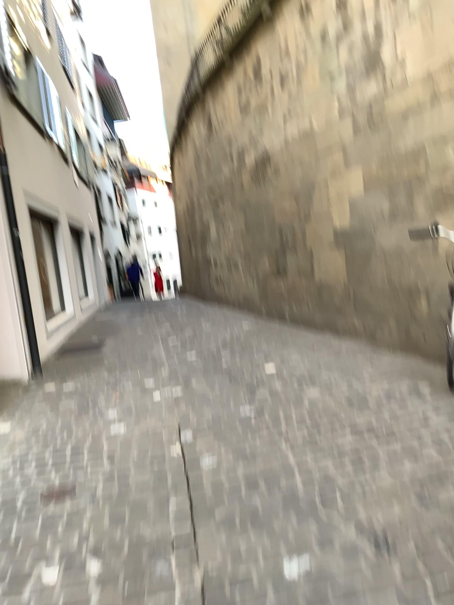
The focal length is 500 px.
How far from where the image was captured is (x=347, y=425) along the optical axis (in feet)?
11.6

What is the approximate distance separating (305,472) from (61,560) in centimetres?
137

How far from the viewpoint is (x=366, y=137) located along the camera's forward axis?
473cm

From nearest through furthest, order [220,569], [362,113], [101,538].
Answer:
[220,569], [101,538], [362,113]

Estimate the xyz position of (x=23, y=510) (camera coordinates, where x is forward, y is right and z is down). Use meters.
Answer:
(2.67, -1.08, 1.14)

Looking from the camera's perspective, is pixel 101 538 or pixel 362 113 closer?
pixel 101 538

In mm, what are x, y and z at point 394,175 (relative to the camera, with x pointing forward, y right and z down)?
(4383, 1475, -1057)

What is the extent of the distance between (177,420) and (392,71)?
3.48m

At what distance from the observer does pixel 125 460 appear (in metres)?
3.30

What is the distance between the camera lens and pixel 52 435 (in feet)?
12.7

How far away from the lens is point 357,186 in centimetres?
493

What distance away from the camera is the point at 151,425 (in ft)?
13.0

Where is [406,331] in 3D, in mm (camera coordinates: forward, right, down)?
(4453, 1604, 311)

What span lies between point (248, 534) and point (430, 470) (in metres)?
1.10

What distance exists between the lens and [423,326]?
425cm

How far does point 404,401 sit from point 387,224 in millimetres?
1609

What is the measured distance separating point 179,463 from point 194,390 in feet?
5.29

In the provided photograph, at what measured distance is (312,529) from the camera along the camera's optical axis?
2.29 meters

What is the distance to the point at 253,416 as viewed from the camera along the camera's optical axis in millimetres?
3963

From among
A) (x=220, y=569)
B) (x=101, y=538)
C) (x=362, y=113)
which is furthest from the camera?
(x=362, y=113)

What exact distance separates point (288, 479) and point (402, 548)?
845 millimetres
